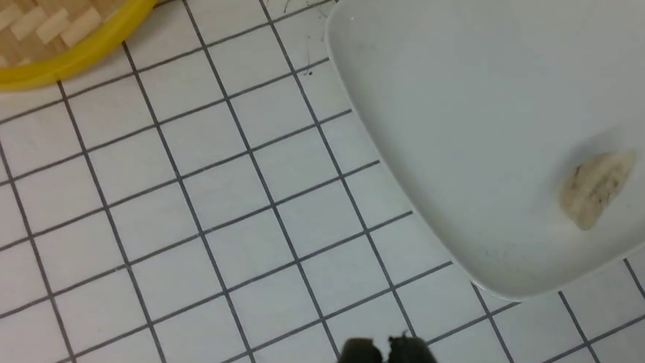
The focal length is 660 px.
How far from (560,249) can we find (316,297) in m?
0.155

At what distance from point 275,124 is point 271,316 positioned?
0.123 meters

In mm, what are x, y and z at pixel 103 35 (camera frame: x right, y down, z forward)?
(-132, -88, 421)

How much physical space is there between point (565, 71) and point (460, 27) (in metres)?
0.076

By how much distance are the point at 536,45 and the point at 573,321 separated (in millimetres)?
184

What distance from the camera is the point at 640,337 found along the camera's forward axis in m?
0.392

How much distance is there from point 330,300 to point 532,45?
21.7 cm

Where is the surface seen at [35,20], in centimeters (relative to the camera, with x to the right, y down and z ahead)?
(-17.9, -10.1, 44.1)

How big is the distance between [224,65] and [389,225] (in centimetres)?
15.1

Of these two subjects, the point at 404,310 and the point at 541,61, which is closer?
the point at 404,310

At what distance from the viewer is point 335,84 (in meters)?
0.442

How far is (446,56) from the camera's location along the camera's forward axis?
441mm

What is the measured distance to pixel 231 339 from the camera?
0.394 m

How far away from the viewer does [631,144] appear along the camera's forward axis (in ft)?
1.390

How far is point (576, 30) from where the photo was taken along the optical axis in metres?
0.447

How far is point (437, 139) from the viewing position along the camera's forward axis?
42.4cm

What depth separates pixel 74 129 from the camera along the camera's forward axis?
0.434m

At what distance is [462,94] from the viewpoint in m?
0.434

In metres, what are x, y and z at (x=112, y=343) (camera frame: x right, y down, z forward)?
(-0.123, 0.095, 0.395)

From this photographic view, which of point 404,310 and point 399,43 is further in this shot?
point 399,43
